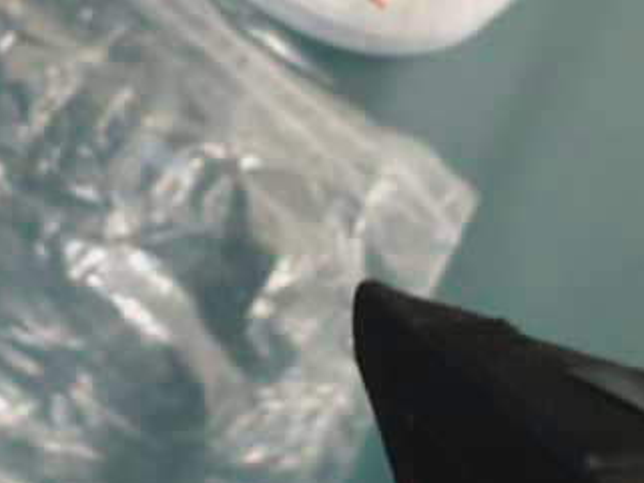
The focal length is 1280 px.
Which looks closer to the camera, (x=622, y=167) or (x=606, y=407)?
(x=606, y=407)

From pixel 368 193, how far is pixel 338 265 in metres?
0.030

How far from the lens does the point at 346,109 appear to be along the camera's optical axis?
0.425 meters

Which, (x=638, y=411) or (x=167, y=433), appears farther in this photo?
(x=167, y=433)

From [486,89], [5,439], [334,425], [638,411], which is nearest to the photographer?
[638,411]

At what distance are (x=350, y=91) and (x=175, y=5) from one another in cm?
6.8

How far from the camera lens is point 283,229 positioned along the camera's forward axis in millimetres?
393

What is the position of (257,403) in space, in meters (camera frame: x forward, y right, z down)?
(0.366, -0.018, 0.047)

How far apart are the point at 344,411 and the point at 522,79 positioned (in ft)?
0.535

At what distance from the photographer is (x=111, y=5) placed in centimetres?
38.5

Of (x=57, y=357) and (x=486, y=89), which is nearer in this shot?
(x=57, y=357)

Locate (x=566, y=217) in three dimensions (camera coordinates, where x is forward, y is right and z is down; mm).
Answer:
(469, 88, -9)

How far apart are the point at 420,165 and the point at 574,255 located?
7.1 centimetres

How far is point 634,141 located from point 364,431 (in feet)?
0.620

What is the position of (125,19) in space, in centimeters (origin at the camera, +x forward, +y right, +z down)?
(38.7, -6.0, -6.8)

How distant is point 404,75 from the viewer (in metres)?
0.448

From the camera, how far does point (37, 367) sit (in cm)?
33.2

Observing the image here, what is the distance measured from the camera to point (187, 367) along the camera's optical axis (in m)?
0.357

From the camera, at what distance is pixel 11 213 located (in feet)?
1.123

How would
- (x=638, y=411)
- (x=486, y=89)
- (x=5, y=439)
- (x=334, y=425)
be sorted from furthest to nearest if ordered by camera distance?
(x=486, y=89) → (x=334, y=425) → (x=5, y=439) → (x=638, y=411)

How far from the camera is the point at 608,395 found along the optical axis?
0.339ft

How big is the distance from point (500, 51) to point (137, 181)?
17.1 centimetres

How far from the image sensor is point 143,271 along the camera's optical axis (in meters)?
0.359
